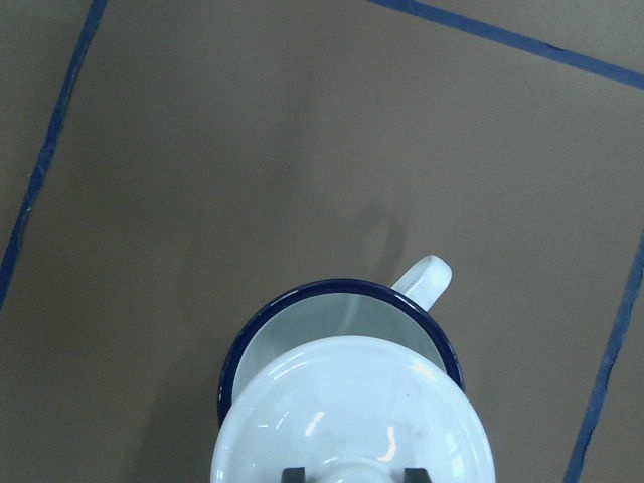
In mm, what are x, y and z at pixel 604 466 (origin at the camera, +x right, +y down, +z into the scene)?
(183, 145, 303)

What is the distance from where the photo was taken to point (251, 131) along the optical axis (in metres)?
0.309

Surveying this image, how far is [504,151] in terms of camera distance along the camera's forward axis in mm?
307

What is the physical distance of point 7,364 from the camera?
12.06 inches

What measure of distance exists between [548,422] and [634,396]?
58 mm

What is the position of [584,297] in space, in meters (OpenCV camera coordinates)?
(0.171, 0.035, 0.305)

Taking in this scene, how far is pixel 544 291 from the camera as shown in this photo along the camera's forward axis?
30.5cm

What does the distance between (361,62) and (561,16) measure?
136mm

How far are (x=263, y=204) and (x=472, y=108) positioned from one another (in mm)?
152

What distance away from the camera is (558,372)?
30.4 cm

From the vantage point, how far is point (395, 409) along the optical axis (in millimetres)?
163

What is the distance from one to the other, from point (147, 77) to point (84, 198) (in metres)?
0.090

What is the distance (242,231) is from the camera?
12.10 inches

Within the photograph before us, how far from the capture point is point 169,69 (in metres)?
0.310

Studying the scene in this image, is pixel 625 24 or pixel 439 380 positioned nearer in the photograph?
pixel 439 380

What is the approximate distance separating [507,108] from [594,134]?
0.059 m

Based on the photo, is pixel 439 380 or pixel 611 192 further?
pixel 611 192

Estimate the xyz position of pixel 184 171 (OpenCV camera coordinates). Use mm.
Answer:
(-91, -48, 308)

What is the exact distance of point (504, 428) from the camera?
11.94 inches

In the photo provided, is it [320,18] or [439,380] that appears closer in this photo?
[439,380]

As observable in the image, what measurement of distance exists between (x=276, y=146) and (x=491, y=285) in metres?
0.168
